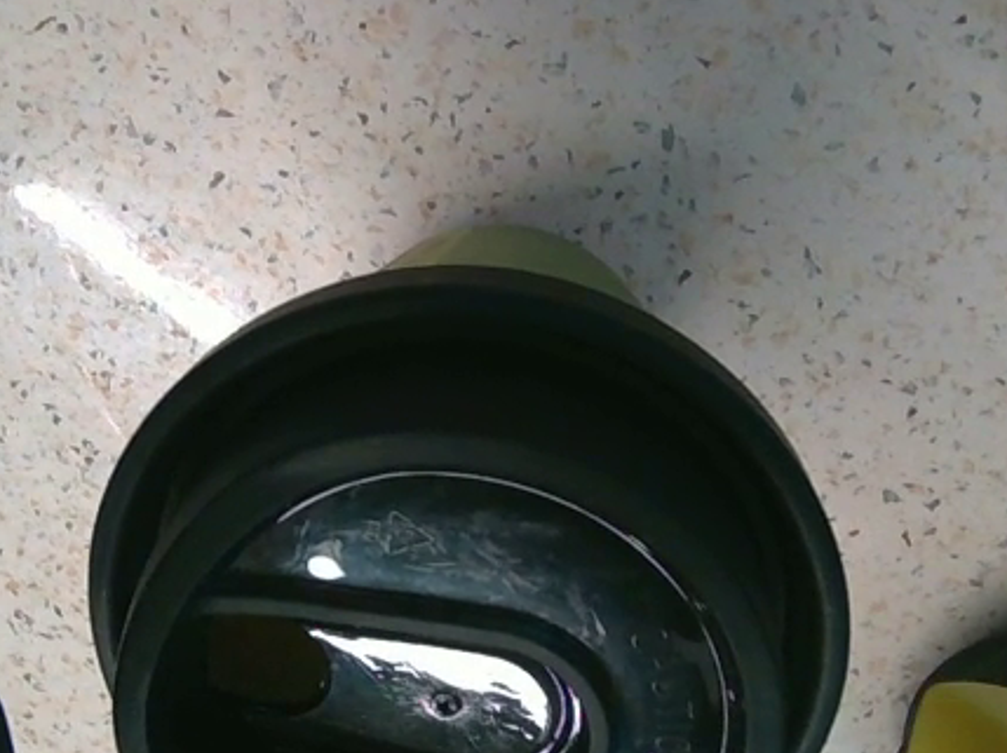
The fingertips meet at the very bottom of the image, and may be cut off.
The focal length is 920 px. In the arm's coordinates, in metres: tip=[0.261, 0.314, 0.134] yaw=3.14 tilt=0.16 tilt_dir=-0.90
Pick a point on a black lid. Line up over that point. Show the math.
Black lid: pixel (454, 557)
Going straight down, the gripper lands at: (458, 696)
Error right in the image ≈ 0.000 m
Error up in the image ≈ 0.018 m
Image right, in the arm's axes = (cos(yaw), sin(yaw)) = (cos(3.14), sin(3.14)) = (-1.000, 0.002)
Image up, in the arm's axes = (-sin(yaw), cos(yaw)) = (-0.002, -1.000)
Move = error right × image right + error up × image up = 0.000 × (-1.000, 0.002) + 0.018 × (-0.002, -1.000) = (0.000, -0.018) m
Target = tip + move = (0.261, 0.314) + (0.000, -0.018) = (0.261, 0.296) m
Distance to move = √(0.000² + (-0.018)²) = 0.018 m
Lined up already (within 0.02 m)? 0.018 < 0.02, so yes
